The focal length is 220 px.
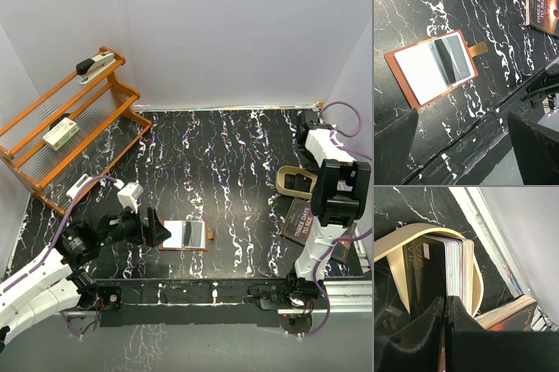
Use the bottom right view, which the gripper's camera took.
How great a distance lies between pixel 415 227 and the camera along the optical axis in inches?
6.75

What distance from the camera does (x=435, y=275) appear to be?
0.491 feet

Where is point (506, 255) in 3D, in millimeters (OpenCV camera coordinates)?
(53, -32, 293)

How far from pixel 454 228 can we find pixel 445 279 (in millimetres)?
90

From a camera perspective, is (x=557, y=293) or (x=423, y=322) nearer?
(x=423, y=322)

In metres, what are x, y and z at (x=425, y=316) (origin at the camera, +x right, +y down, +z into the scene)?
(-0.019, 0.017, 0.101)

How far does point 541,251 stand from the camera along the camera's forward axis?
0.270 m

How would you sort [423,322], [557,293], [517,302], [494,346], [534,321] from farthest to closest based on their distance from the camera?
[534,321], [557,293], [517,302], [423,322], [494,346]

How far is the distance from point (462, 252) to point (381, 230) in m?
0.079

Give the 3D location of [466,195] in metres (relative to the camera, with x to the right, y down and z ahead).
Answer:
(0.000, -0.087, 0.223)

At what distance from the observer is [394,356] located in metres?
0.033

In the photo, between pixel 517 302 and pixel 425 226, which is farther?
pixel 517 302

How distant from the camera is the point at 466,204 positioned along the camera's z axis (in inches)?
8.42

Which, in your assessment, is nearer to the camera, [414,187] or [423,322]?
[423,322]

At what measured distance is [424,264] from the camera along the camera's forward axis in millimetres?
158

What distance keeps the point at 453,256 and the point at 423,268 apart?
0.034 meters

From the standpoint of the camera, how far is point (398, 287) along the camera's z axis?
19.4cm

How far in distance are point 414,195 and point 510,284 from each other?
0.552 feet

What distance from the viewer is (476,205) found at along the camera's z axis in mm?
236

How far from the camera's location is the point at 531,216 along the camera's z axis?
0.229m

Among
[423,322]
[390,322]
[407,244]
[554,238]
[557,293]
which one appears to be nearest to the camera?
[423,322]

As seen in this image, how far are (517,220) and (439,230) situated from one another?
125 mm

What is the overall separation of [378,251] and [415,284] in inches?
1.64
